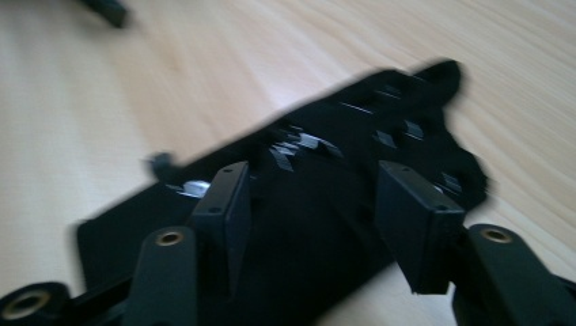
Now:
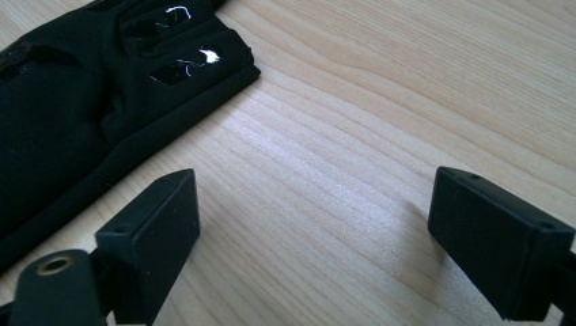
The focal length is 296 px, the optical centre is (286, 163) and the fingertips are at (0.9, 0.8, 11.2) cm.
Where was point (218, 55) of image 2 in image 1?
[459, 182]
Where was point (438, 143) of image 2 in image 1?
out of view
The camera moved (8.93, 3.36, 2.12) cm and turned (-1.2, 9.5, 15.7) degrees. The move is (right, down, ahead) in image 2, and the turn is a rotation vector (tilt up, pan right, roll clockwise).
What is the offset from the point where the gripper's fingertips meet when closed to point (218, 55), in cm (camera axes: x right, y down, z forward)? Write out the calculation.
In image 1: (459, 182)
Lens distortion: small
Without the rotation = (459, 182) rotated by (1.2, -9.5, -15.7) degrees = (397, 137)
Disparity in x = 397 - 218 = 179 px
Pixels from centre = 397 - 286 = 111 px
Depth = (focal length × move right - pixels from centre × move ahead) / disparity = (296 × 8.93 - 111 × 2.12) / 179 = (2643.28 - 235.32) / 179 = 2407.96 / 179 = 13.5 cm
Right of the camera = (x - centre x) × depth / focal length = (218 - 286) × 13.5 / 296 = -3.1 cm
Down from the camera = (y - centre y) × depth / focal length = (55 - 163) × 13.5 / 296 = -4.9 cm
From the fingertips = (right, down, depth) - fingertips = (-3.1, -4.9, 13.5) - (0.9, 0.8, 11.2) = (-4.0, -5.7, 2.3) cm
Is that point where the fingertips would close? no
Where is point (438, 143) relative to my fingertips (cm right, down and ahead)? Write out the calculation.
In image 1: out of view, so can't triangulate
Depth by eye ≈ 12.2 cm
Right of the camera = (x - centre x) × depth / focal length = (438 - 286) × 12.2 / 296 = 6.3 cm
Down from the camera = (y - centre y) × depth / focal length = (143 - 163) × 12.2 / 296 = -0.8 cm
From the fingertips = (right, down, depth) - fingertips = (6.3, -0.8, 12.2) - (0.9, 0.8, 11.2) = (5.4, -1.6, 1.0) cm
Is that point where the fingertips would close? no
